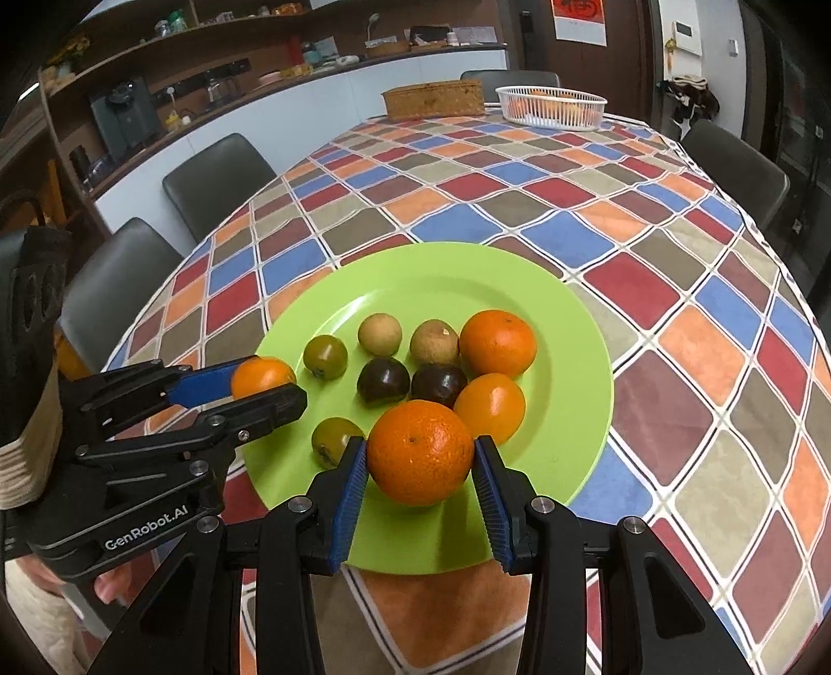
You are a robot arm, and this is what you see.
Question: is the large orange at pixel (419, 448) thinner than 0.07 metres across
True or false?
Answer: True.

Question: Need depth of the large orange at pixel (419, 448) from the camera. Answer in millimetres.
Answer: It's about 103 millimetres away.

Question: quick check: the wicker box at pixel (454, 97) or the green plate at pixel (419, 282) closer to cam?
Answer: The green plate, I think.

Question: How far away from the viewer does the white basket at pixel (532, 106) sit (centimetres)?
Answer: I'd say 50.3 centimetres.

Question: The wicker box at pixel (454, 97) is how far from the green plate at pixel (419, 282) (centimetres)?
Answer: Roughly 69.8 centimetres in a straight line.

